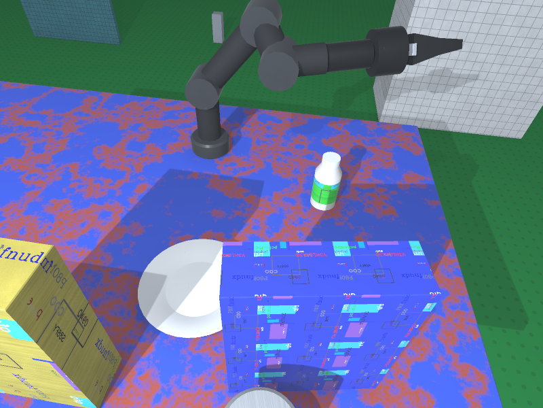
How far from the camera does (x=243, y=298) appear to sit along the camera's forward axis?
0.907ft

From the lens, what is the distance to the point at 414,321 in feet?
1.041

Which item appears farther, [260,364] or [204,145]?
[204,145]

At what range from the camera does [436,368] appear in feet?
1.499

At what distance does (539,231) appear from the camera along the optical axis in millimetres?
1613

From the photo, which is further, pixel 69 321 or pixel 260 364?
pixel 260 364

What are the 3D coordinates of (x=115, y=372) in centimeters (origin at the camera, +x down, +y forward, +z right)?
(20.2, 43.2, -18.8)

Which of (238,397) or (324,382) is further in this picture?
(324,382)

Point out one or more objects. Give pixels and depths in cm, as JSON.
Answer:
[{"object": "bottle", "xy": [326, 181], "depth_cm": 60.2}, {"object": "plate", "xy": [184, 289], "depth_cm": 51.6}, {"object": "box", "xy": [320, 311], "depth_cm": 29.7}]

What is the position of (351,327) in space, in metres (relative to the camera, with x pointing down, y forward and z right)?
(0.110, 0.319, 0.071)

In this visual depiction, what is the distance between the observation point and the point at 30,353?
303 mm

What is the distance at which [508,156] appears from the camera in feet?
6.624

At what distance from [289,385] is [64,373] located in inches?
9.21

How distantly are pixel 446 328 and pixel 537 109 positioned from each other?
6.829ft

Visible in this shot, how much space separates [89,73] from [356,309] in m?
2.745

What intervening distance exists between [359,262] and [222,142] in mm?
487

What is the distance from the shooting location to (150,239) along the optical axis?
0.582 m

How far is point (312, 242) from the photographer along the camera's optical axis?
31.8 centimetres
